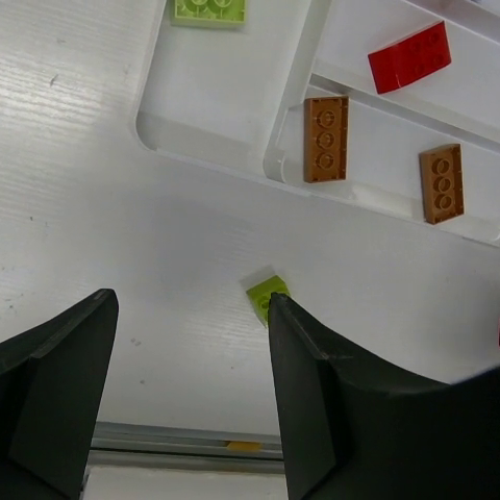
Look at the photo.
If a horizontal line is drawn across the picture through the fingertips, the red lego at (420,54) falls above it.
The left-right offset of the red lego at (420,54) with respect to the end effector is 17 cm to the right.
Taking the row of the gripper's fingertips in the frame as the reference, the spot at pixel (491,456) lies below it.
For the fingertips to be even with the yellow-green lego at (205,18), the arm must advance 21 cm.
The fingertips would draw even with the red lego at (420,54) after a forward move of 23 cm.
